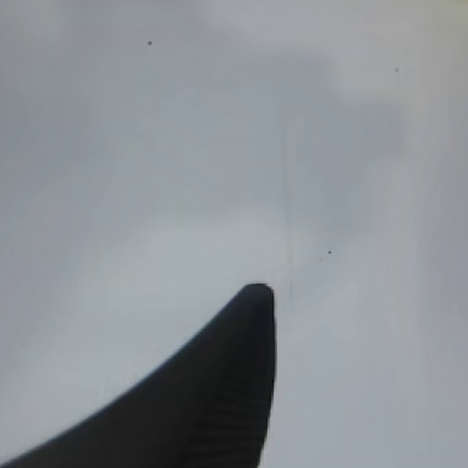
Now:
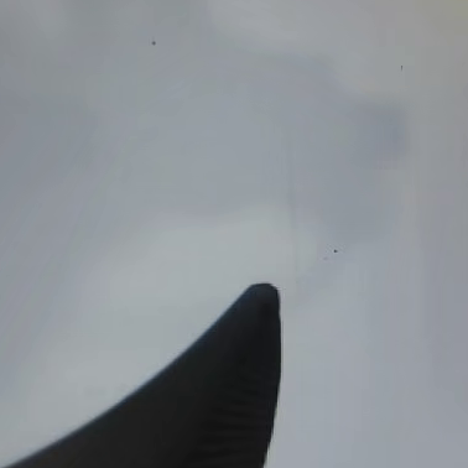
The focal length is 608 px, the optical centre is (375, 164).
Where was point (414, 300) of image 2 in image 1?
[407, 302]
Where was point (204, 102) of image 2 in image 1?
[200, 102]
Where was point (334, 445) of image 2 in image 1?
[326, 446]
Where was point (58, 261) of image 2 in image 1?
[51, 260]
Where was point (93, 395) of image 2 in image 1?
[84, 394]
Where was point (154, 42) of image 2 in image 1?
[150, 42]
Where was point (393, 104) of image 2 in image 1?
[388, 106]
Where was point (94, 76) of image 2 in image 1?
[90, 74]
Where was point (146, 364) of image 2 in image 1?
[138, 364]
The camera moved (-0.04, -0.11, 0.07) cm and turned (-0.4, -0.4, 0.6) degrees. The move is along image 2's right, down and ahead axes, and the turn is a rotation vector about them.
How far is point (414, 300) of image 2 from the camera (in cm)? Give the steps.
In image 1: (407, 302)
Lens distortion: small
With the camera's turn undone = (407, 302) rotated by (0.4, 0.4, -0.6) degrees = (413, 297)
Parallax in y = 297 − 300 = -3 px, too small to triangulate
Depth ≈ 25.4 cm
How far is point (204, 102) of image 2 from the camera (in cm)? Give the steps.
In image 1: (200, 102)
Lens distortion: small
With the camera's turn undone = (200, 102) rotated by (0.4, 0.4, -0.6) degrees = (204, 100)
Parallax in y = 100 − 102 = -2 px, too small to triangulate
Depth ≈ 25.6 cm
